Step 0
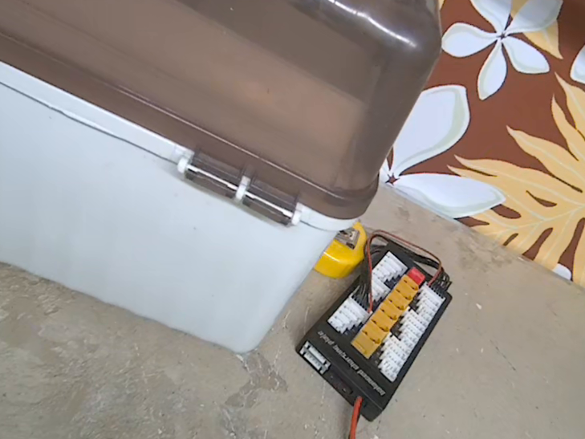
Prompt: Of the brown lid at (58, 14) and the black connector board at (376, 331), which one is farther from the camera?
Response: the black connector board

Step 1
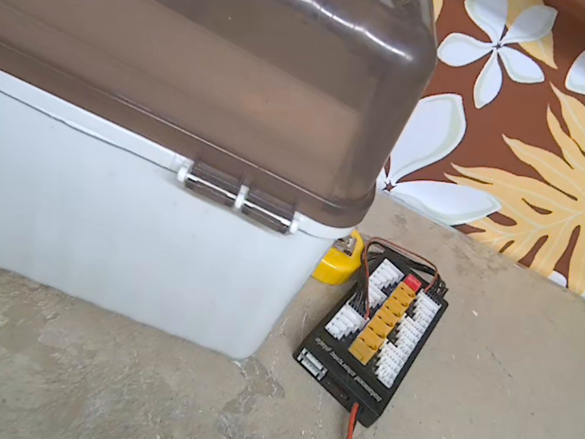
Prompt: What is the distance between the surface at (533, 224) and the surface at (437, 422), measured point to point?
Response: 28.0 cm

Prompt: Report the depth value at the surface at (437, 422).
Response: 37.4 cm

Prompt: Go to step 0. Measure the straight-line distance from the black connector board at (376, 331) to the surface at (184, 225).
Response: 17.2 cm

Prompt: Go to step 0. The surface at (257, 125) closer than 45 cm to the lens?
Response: yes

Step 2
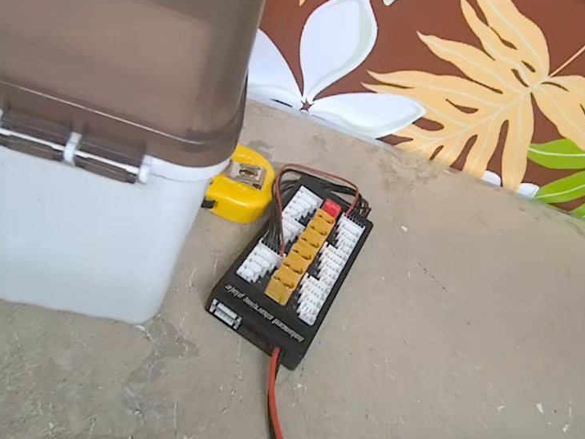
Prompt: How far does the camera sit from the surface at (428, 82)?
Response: 52.0 cm

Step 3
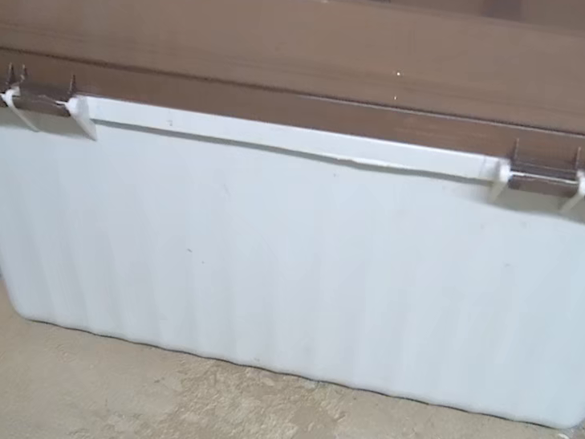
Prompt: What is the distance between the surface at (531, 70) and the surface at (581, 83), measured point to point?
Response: 1.7 cm

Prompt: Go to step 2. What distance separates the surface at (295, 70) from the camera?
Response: 52.0 cm

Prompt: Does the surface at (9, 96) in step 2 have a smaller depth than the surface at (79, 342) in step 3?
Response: yes

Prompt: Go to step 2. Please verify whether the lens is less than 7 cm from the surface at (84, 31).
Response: no

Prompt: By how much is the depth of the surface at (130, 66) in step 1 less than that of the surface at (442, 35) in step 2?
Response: 26.7 cm

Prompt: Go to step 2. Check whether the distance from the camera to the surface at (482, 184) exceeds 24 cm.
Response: yes

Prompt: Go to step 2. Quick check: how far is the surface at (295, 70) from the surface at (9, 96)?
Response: 35.6 cm

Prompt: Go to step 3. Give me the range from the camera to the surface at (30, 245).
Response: 26.8 cm

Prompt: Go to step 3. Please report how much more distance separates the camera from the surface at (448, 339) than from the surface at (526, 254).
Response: 3.2 cm

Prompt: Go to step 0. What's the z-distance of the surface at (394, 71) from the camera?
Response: 20.7 cm

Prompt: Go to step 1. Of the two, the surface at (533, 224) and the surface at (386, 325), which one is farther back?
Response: the surface at (533, 224)

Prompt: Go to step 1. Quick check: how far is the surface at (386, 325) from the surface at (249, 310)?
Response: 12.9 cm

